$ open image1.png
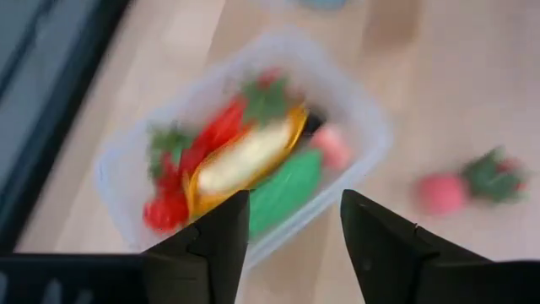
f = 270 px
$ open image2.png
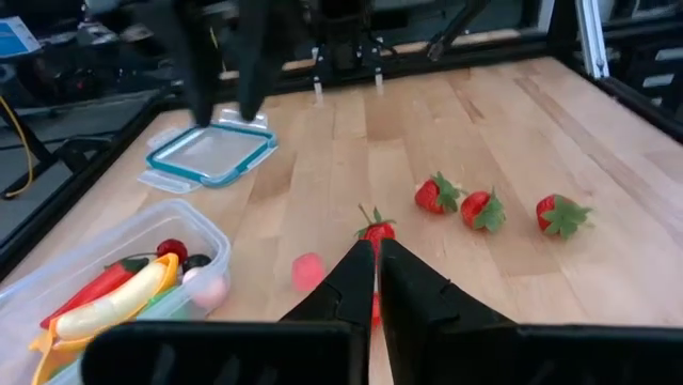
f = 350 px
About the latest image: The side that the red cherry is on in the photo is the left.
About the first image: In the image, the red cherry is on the left.
